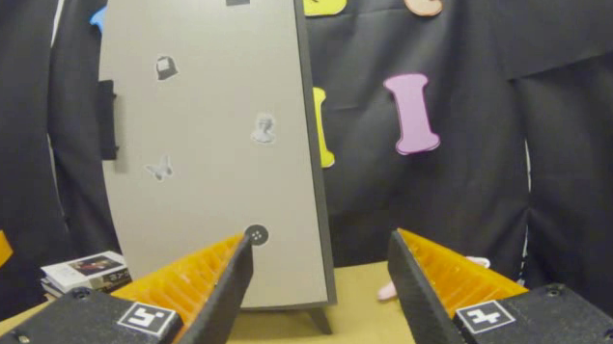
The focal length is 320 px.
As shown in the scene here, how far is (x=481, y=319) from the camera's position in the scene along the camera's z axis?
71mm

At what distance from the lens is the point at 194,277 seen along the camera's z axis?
0.359ft

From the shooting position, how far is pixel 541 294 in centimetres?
7.1

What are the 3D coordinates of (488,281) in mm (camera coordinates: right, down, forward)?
(65, 49, 93)

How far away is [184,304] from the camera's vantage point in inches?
3.69

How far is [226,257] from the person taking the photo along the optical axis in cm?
13.1

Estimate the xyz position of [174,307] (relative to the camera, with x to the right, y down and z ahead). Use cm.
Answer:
(-4.4, 5.5, 9.0)

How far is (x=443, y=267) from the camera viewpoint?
112 millimetres

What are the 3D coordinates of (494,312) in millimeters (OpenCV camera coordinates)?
(54, 51, 72)

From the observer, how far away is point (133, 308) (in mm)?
75

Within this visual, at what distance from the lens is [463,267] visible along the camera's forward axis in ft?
0.35

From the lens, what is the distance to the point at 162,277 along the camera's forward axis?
0.10 meters
